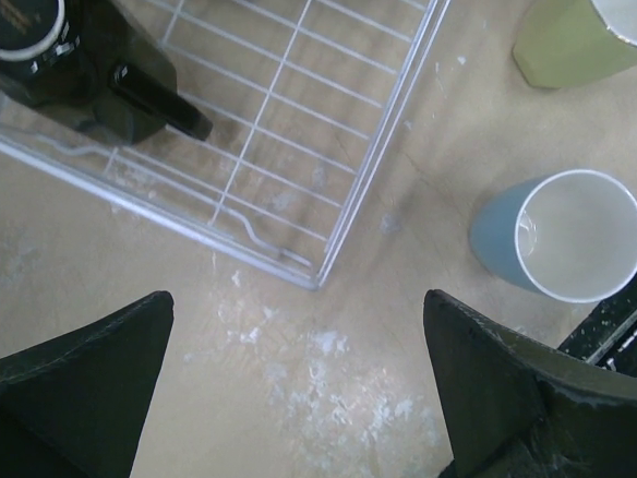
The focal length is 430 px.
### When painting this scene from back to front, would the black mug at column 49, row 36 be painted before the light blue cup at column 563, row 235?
No.

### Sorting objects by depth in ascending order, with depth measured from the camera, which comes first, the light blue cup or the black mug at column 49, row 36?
The black mug.

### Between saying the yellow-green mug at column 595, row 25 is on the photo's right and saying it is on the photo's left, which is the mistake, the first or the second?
The second.

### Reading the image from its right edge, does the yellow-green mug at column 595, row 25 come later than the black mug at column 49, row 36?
No.

